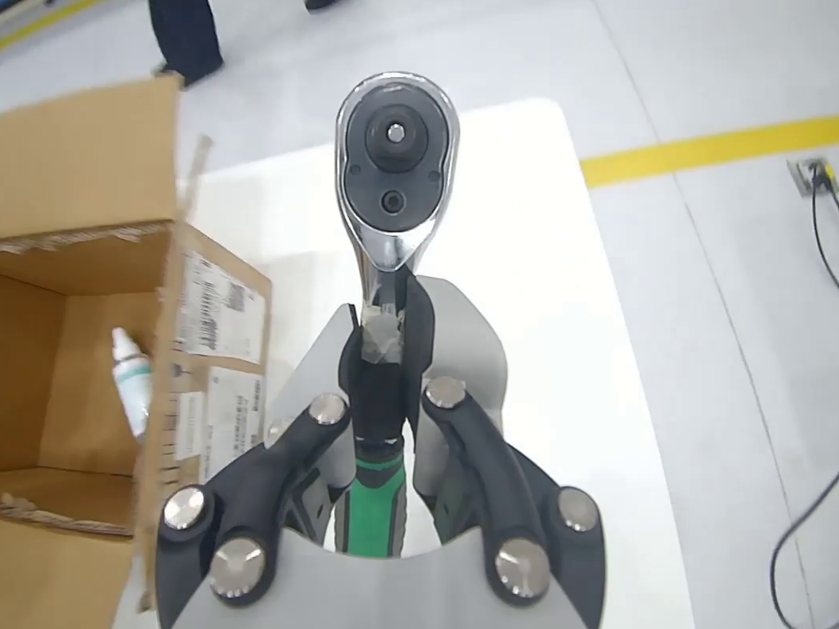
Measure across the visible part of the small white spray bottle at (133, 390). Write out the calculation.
Real size ≈ 11.6 cm
Edge pixels: (129, 335), (137, 440)
Size in the image = sqrt((137 - 129)^2 + (440 - 335)^2) = 105 px
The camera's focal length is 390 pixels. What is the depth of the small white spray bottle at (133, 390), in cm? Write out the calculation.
Distance = focal length * real size / size in the image = 390 * 11.6 / 105 = 43.1 cm
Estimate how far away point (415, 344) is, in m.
0.11
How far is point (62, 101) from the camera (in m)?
0.33
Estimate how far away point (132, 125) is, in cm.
31.1
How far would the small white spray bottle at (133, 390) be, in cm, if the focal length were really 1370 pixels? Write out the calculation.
Distance = focal length * real size / size in the image = 1370 * 11.6 / 105 = 151.4 cm
